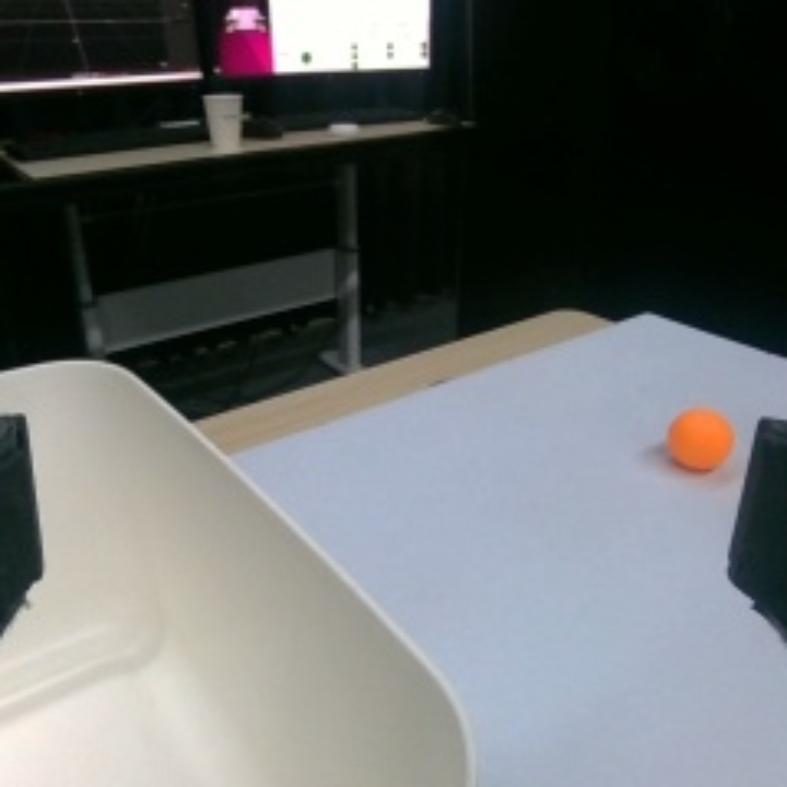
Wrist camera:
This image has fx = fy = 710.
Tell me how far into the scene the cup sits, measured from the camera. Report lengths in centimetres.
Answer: Roughly 144.6cm
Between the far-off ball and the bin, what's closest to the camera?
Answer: The bin
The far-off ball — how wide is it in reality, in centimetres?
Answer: Roughly 4.1cm
